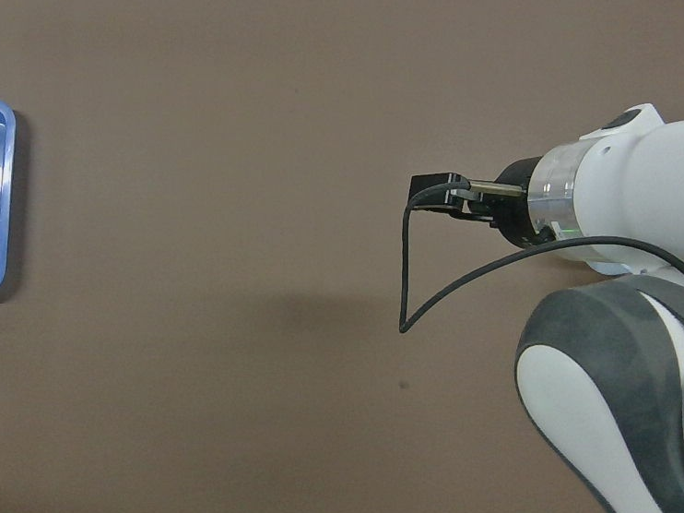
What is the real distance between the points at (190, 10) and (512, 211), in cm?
61.8
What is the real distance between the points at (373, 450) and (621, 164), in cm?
57.9
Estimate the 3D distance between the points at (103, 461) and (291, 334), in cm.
29.5
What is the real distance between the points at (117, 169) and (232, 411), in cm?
36.9
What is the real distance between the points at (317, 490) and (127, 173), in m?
0.50
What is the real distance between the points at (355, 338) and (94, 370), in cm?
35.4
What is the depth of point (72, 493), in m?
0.82
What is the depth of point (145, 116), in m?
0.90
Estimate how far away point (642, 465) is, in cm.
30.7
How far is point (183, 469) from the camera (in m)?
0.82
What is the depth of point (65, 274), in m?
0.86
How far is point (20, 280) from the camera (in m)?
0.86
